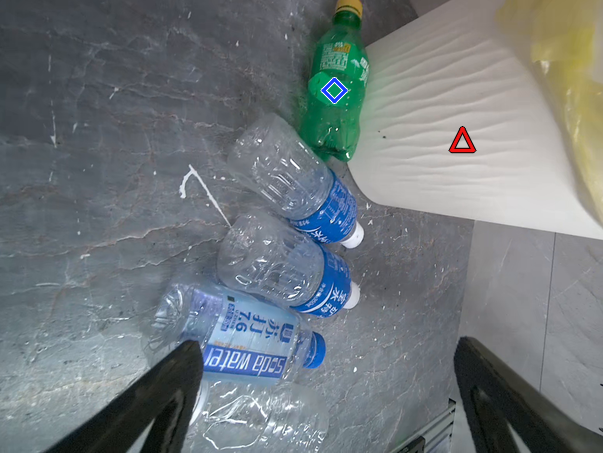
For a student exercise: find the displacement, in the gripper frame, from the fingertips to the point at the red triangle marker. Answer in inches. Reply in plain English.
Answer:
Estimate: 4.6 inches to the right, 1.4 inches up and 6.5 inches forward.
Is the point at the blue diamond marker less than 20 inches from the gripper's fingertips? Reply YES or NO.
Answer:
YES
